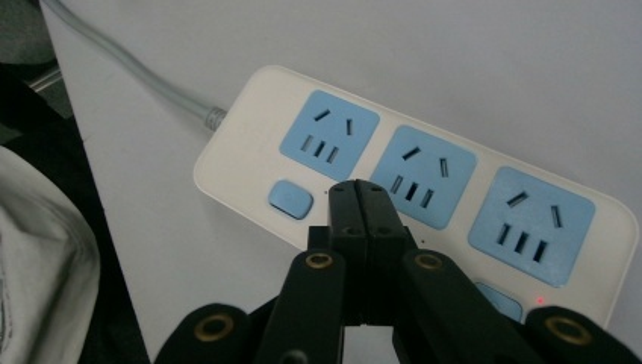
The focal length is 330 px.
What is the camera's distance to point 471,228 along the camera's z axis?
0.12 metres

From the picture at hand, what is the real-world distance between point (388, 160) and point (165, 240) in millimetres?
125

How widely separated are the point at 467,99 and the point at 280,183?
10.3cm

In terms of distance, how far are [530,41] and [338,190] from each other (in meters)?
0.14

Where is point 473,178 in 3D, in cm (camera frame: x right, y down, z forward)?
(5.8, -0.1, 12.6)

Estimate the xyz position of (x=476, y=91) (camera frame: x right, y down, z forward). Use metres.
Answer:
(0.079, -0.046, 0.166)

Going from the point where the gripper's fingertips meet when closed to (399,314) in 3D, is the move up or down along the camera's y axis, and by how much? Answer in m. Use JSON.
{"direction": "down", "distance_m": 0.022}

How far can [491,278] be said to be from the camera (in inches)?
4.51

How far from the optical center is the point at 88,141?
20.5 centimetres

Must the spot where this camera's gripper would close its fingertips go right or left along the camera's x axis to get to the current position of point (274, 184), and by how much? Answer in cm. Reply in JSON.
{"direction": "left", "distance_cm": 2.8}

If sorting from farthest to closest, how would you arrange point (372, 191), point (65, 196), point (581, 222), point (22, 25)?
1. point (22, 25)
2. point (65, 196)
3. point (581, 222)
4. point (372, 191)

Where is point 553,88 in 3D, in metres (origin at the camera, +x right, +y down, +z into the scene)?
(0.113, -0.045, 0.159)

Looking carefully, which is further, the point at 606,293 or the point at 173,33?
the point at 173,33

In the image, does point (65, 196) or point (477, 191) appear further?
point (65, 196)

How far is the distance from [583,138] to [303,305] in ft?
0.53

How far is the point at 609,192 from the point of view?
0.14 m

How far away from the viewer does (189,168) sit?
185mm

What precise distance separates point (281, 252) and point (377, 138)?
0.07 metres

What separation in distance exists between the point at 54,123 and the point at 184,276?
12.96 inches

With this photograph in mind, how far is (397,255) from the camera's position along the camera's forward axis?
2.86 inches

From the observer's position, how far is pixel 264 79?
158 millimetres

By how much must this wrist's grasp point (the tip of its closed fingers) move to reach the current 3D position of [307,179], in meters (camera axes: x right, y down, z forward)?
(-0.014, -0.007, 0.026)

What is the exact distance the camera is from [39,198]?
307 mm

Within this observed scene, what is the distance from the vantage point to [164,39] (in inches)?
8.60

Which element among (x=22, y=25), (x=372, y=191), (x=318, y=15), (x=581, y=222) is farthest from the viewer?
(x=22, y=25)

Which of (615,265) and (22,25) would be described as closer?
(615,265)

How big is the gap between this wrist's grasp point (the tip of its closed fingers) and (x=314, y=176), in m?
0.03
